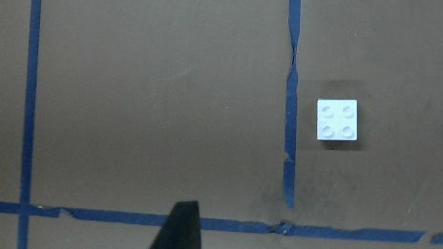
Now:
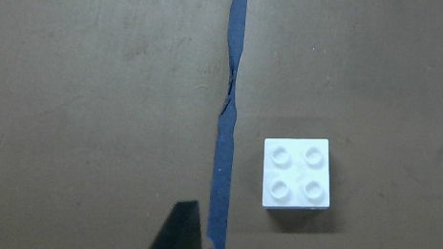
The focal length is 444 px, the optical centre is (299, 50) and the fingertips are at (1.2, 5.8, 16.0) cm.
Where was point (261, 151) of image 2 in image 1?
[314, 103]
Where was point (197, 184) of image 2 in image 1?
[277, 121]
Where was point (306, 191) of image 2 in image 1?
[343, 131]
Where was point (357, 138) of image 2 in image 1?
[375, 94]
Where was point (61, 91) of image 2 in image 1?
[184, 62]
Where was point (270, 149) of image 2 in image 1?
[321, 107]
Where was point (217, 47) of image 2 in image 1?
[281, 31]
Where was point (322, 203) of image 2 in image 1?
[352, 138]
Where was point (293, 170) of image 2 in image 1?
[335, 119]
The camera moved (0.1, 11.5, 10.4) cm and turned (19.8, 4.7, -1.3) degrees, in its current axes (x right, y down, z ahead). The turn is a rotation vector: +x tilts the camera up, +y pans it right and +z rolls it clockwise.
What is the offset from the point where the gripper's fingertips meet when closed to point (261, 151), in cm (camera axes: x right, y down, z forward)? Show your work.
Same point in image 1: (314, 103)
Lens distortion: small
Without the rotation = (314, 103) rotated by (-19.8, -4.7, 1.3) degrees = (274, 273)
Shift in y = 273 − 151 = 122 px
Pixels from centre = 273 − 50 = 223 px
Depth = (focal length × move down − pixels from centre × move ahead) ÷ shift = (444 × 11.5 − 223 × 10.4) ÷ 122 = (5106 − 2319.2) ÷ 122 = 2786.8 ÷ 122 = 22.8 cm
Right of the camera = (x − centre x) × depth ÷ focal length = (261 − 299) × 22.8 ÷ 444 = -2.0 cm
Down from the camera = (y − centre y) × depth ÷ focal length = (151 − 50) × 22.8 ÷ 444 = 5.2 cm
From the fingertips = (right, down, depth) − fingertips = (-2.0, 5.2, 22.8) − (1.2, 5.8, 16.0) = (-3.2, -0.6, 6.8) cm
Would closing now pinch that exact spot? no
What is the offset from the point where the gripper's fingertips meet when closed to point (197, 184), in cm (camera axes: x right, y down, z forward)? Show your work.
Same point in image 1: (277, 121)
Lens distortion: small
Without the rotation = (277, 121) rotated by (-19.8, -4.7, 1.3) degrees = (231, 295)
Shift in y = 295 − 184 = 111 px
Pixels from centre = 295 − 50 = 245 px
Depth = (focal length × move down − pixels from centre × move ahead) ÷ shift = (444 × 11.5 − 245 × 10.4) ÷ 111 = (5106 − 2548) ÷ 111 = 2558 ÷ 111 = 23.0 cm
Right of the camera = (x − centre x) × depth ÷ focal length = (197 − 299) × 23.0 ÷ 444 = -5.3 cm
Down from the camera = (y − centre y) × depth ÷ focal length = (184 − 50) × 23.0 ÷ 444 = 6.9 cm
From the fingertips = (right, down, depth) − fingertips = (-5.3, 6.9, 23.0) − (1.2, 5.8, 16.0) = (-6.5, 1.1, 7.0) cm
Would closing now pinch that exact spot? no
